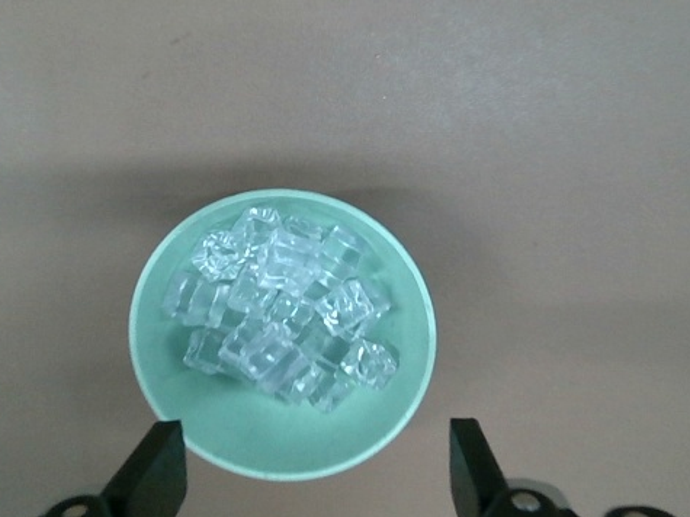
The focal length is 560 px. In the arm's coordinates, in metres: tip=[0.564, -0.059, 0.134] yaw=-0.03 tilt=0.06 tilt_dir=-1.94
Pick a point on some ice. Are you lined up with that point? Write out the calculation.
Ice: pixel (371, 363)
Where the gripper would land: (333, 316)
Offset right in the image ≈ 0.018 m
Offset up in the image ≈ -0.023 m
Image right, in the arm's axes = (cos(yaw), sin(yaw)) = (cos(-0.03), sin(-0.03)) = (1.000, -0.030)
Image up, in the arm's axes = (-sin(yaw), cos(yaw)) = (0.030, 1.000)
Move = offset right · image right + offset up · image up = 0.018 · (1.000, -0.030) + (-0.023) · (0.030, 1.000) = (0.017, -0.024) m
New position = tip + move = (0.564, -0.059) + (0.017, -0.024) = (0.581, -0.083) m
Distance to move = √(0.017² + (-0.024)²) = 0.029 m
Lined up (within 0.02 m)? 0.029 ≥ 0.02, so no
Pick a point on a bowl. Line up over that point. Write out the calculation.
Bowl: pixel (260, 436)
Where the gripper would land: (333, 316)
Offset right in the image ≈ -0.037 m
Offset up in the image ≈ -0.060 m
Image right, in the arm's axes = (cos(yaw), sin(yaw)) = (cos(-0.03), sin(-0.03)) = (1.000, -0.030)
Image up, in the arm's axes = (-sin(yaw), cos(yaw)) = (0.030, 1.000)
Move = offset right · image right + offset up · image up = -0.037 · (1.000, -0.030) + (-0.060) · (0.030, 1.000) = (-0.039, -0.059) m
New position = tip + move = (0.564, -0.059) + (-0.039, -0.059) = (0.525, -0.118) m
Distance to move = √((-0.039)² + (-0.059)²) = 0.071 m
Lined up to begin with (within 0.02 m)? 0.071 ≥ 0.02, so no
